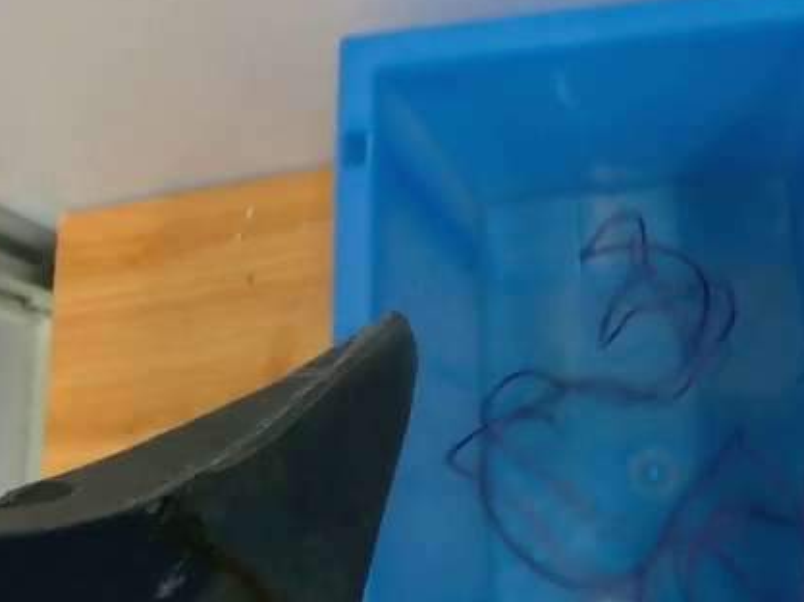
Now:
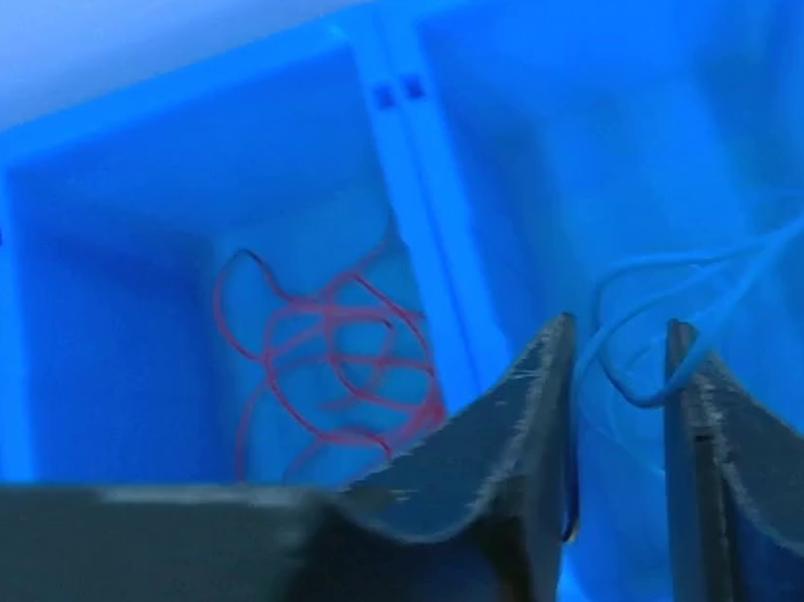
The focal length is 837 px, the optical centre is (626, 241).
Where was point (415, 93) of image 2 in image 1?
out of view
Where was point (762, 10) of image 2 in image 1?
out of view
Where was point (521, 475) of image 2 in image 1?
on the gripper
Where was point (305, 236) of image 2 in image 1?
out of view
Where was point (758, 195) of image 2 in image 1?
out of view
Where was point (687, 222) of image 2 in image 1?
out of view
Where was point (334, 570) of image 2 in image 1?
on the gripper
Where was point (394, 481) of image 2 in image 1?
on the gripper
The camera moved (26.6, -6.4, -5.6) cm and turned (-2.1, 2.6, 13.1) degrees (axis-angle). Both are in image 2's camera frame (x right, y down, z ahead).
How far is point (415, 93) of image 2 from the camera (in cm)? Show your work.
Match in image 1: out of view, so can't triangulate
Depth by eye ≈ 28.3 cm
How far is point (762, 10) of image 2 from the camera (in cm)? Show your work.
Match in image 1: out of view, so can't triangulate
Depth by eye ≈ 33.3 cm
